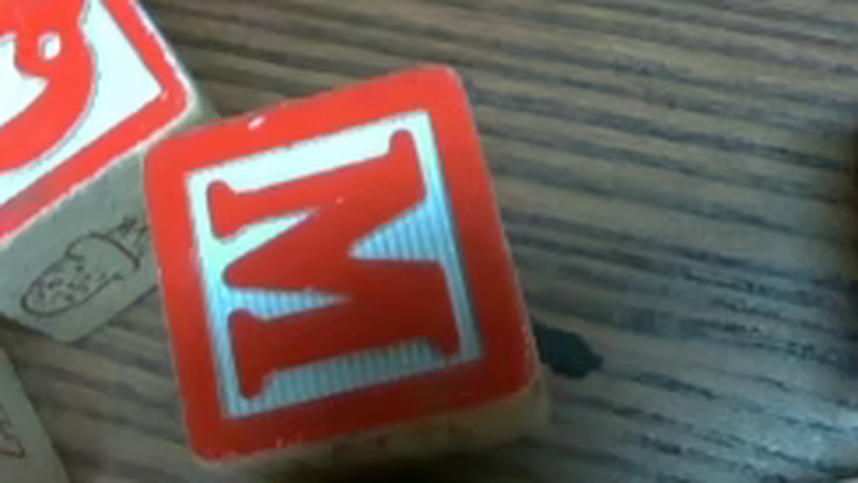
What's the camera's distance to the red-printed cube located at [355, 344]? 0.09 m from the camera.
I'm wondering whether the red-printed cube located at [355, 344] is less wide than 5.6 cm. Yes
